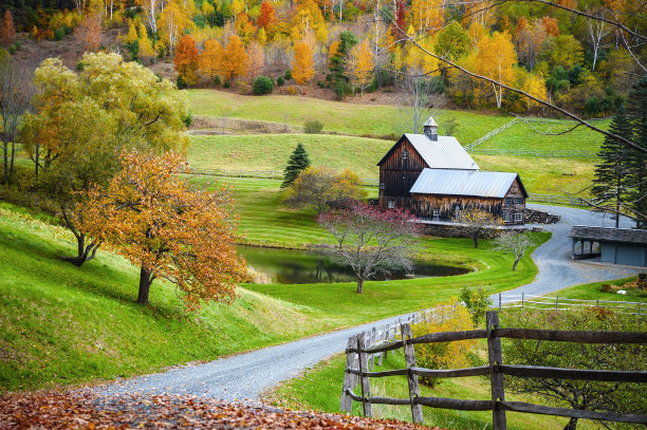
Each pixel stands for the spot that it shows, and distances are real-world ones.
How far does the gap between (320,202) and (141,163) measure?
43810 mm

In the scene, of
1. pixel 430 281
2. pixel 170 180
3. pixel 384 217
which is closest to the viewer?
pixel 170 180

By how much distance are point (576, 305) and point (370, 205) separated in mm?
34031

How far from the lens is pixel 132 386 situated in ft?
51.0

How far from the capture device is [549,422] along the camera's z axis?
74.4 ft

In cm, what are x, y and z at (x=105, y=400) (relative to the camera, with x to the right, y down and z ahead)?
(-420, 358, 1130)

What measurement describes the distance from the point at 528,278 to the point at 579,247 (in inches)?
480

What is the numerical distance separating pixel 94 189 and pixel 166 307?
5381 mm

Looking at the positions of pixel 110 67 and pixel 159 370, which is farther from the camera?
pixel 110 67

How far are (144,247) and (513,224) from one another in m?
48.0

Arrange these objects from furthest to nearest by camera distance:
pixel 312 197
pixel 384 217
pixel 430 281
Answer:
pixel 312 197
pixel 384 217
pixel 430 281

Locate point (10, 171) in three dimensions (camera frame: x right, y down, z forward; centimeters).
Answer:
(-2246, -311, 4206)

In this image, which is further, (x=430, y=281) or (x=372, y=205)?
(x=372, y=205)

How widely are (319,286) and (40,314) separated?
2404 centimetres

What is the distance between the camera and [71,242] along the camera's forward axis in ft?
85.9

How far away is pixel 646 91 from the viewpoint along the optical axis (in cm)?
4856

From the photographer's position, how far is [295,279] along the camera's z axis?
143 feet

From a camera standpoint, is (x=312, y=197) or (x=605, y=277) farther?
(x=312, y=197)

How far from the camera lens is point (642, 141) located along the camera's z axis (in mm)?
49844

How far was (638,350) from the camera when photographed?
20.2 metres

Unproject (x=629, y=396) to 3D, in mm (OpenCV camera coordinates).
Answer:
(9425, 5600, 18078)

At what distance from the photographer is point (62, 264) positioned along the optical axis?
75.9 feet

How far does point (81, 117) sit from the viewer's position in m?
27.7
